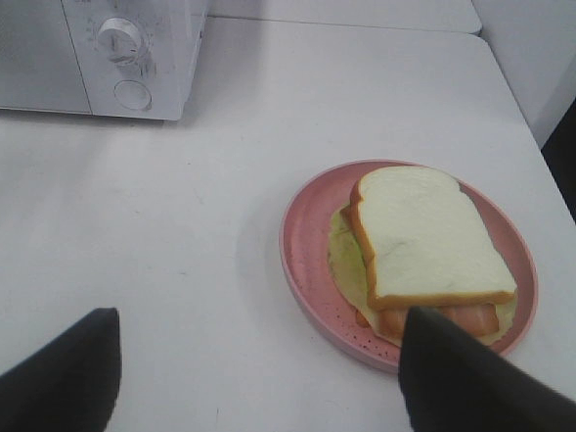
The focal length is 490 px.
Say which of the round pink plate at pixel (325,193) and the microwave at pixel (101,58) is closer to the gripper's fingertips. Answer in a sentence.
Looking at the round pink plate and the microwave, the one closer to the robot's fingers is the round pink plate.

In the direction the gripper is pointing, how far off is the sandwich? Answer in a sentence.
Only counting the approach direction, the sandwich is forward of the fingertip plane by 25.0 cm.

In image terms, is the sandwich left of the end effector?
no

